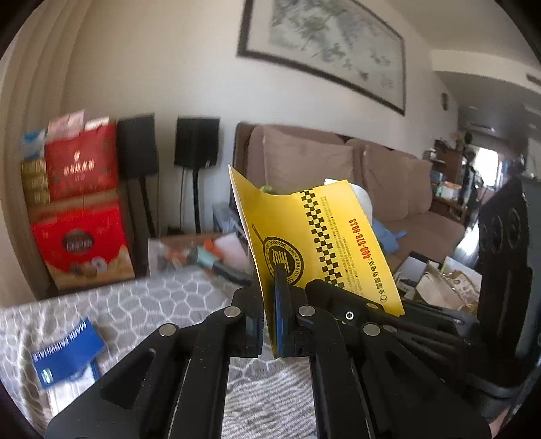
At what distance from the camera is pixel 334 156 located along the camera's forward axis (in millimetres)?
1006

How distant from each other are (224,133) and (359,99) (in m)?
1.058

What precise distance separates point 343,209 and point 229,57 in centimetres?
108.7

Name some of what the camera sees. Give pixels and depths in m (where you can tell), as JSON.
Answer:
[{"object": "blue booklet", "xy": [64, 355]}, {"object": "grey honeycomb-patterned cloth", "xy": [135, 304], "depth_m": 0.258}, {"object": "yellow leaflet", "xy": [325, 243], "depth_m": 0.151}]

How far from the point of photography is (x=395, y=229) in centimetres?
109.6

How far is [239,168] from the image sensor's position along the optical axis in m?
1.017

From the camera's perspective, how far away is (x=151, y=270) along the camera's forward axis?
1.738 feet

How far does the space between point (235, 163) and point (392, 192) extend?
1.032 m

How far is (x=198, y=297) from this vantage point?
0.303 meters

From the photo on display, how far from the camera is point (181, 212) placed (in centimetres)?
97.7

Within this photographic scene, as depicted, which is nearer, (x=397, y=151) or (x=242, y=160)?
(x=242, y=160)

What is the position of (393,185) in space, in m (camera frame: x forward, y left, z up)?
(1.245, -0.859, 0.217)

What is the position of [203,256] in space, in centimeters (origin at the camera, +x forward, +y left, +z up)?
(64.5, 21.2, -12.7)

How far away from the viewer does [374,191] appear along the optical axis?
116.8 cm

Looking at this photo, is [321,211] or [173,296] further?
[173,296]

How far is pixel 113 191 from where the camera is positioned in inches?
20.30

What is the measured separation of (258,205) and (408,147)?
232.1 centimetres

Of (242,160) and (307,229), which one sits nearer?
(307,229)
